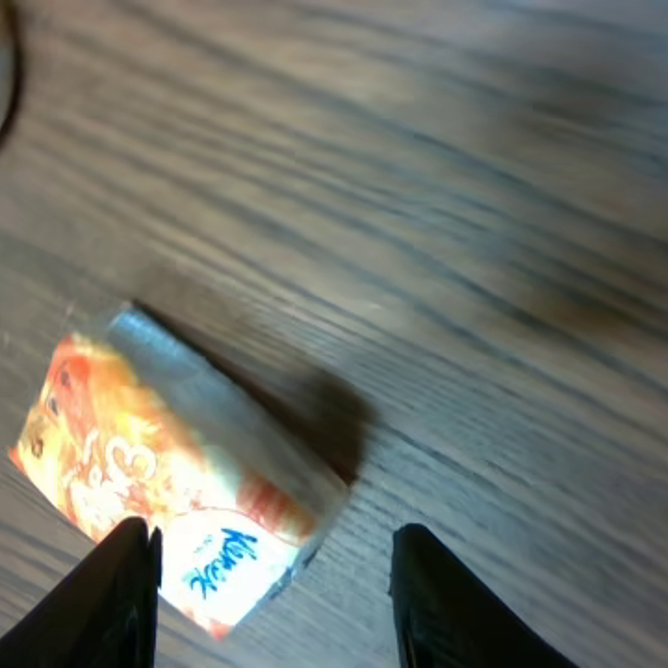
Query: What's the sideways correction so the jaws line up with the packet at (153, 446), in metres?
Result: left 0.032
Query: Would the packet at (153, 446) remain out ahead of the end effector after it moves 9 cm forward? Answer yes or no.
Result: No.
